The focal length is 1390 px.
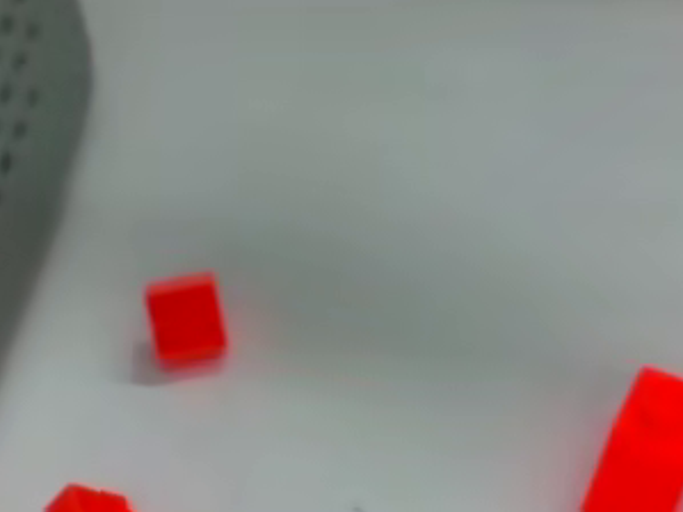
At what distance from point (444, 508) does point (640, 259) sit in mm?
74

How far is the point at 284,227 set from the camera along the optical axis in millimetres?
323

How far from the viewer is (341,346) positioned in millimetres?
299

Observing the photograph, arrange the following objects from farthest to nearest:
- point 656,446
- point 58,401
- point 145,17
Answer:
point 145,17, point 58,401, point 656,446

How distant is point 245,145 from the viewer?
34.2cm

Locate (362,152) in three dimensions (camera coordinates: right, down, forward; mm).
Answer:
(5, -25, 336)

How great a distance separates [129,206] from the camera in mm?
333

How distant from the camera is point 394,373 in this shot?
29.2 cm

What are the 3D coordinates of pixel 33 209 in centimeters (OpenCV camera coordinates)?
(-6.8, -1.1, 30.6)

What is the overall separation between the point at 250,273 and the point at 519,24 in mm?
100

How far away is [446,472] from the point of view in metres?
0.276

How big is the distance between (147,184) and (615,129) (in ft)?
0.364

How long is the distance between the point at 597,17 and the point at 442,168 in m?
0.061

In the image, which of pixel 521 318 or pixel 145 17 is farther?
pixel 145 17

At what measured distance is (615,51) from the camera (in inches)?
13.70

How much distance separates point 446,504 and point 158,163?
0.120 metres

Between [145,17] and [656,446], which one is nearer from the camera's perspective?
[656,446]

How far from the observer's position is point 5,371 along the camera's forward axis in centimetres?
30.3

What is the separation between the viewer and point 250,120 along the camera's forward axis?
0.348 metres

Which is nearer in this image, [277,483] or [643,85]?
[277,483]

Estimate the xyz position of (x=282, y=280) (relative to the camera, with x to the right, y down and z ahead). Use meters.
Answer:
(-0.013, 0.005, 0.313)

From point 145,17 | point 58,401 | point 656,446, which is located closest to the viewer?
point 656,446

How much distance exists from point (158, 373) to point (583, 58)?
0.132 metres
